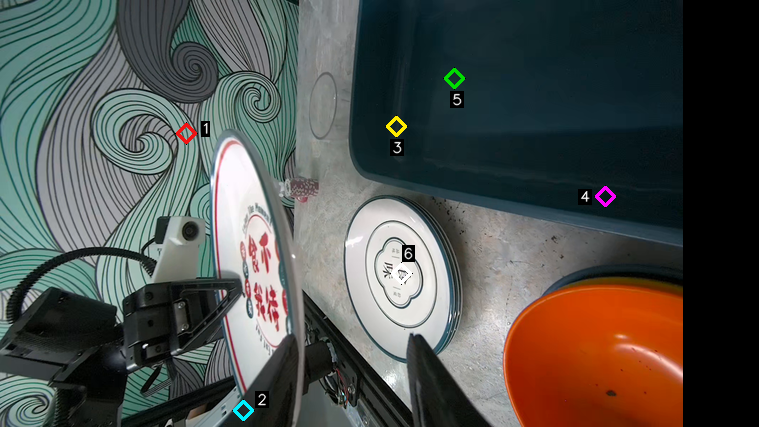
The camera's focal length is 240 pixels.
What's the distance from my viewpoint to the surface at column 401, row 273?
31.9 cm.
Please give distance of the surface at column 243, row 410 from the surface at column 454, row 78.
30.2 cm.
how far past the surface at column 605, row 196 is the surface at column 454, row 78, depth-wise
10.0 cm.
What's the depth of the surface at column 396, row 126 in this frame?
32.6 cm.
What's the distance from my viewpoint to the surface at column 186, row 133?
57.4 cm.
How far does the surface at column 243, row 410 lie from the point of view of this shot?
6.4 cm.
